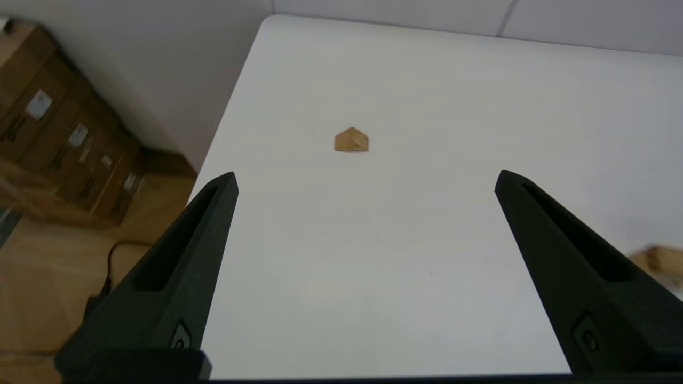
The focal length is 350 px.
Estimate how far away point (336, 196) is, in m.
0.455
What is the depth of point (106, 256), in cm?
116.3
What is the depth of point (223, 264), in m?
0.413
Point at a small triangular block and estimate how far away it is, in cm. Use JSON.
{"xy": [352, 139], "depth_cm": 47.3}
